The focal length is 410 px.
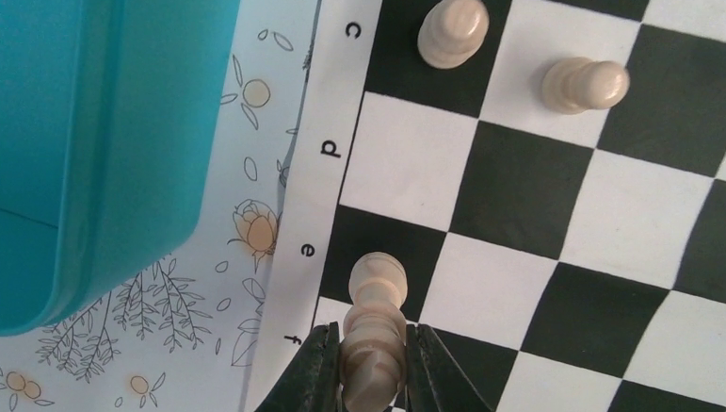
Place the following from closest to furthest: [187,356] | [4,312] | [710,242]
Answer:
[4,312] < [710,242] < [187,356]

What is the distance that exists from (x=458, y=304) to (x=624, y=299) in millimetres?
55

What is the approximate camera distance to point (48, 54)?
0.138 metres

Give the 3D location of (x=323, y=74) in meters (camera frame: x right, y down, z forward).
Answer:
(-0.013, -0.042, 0.129)

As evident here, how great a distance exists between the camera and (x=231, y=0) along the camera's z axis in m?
0.122

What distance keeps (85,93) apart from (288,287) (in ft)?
0.298

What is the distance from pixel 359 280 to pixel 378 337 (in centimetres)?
4.4

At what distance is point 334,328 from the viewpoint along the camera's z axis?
0.086 meters

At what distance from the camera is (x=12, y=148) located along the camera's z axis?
0.488 ft

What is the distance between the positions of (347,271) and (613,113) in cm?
9.8

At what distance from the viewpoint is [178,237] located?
13.7cm

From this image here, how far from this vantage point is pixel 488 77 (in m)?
0.123

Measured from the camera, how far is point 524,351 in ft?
0.475

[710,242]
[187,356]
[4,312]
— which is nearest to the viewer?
[4,312]

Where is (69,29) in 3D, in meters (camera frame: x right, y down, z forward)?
(-0.099, -0.059, 0.135)

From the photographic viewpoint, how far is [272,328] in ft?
0.507

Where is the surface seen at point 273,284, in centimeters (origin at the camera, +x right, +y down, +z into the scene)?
(-3.3, 2.8, 15.0)

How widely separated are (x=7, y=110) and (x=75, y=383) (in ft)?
0.375

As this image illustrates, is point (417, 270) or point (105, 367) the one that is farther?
point (105, 367)

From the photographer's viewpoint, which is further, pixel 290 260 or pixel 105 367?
pixel 105 367

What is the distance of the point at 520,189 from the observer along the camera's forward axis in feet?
0.428

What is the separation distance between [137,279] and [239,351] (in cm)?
4.9

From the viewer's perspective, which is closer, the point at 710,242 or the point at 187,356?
the point at 710,242
